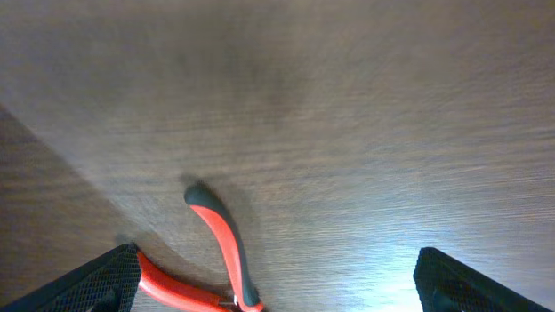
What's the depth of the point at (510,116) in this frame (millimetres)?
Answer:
approx. 165 mm
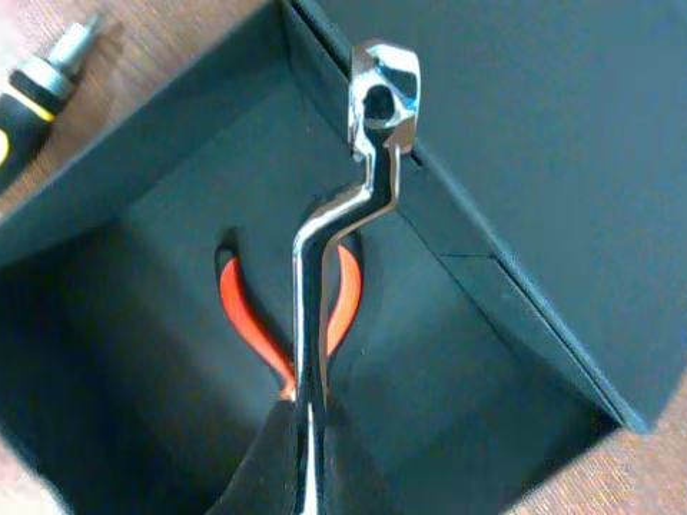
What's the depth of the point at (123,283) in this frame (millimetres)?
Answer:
approx. 234 mm
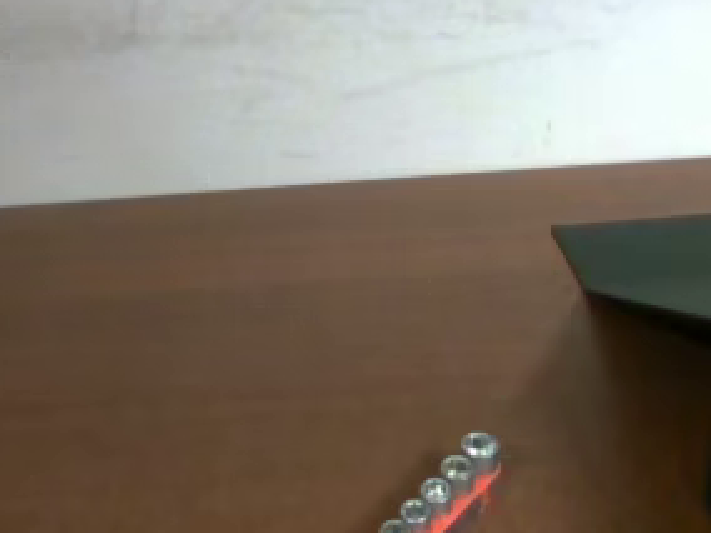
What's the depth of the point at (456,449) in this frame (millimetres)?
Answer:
approx. 364 mm
